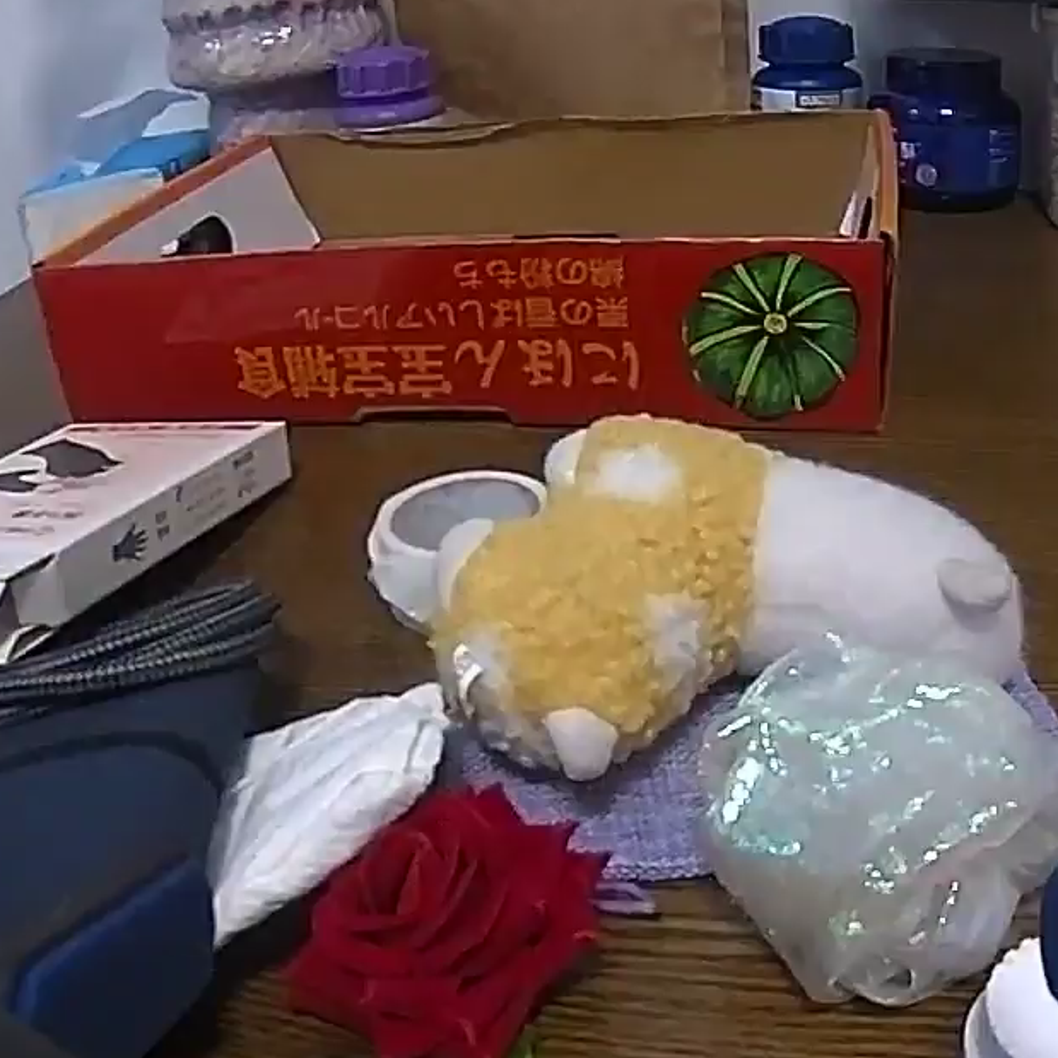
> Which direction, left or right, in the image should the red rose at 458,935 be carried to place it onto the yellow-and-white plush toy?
right
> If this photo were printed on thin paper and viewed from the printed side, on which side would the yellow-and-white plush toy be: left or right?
right
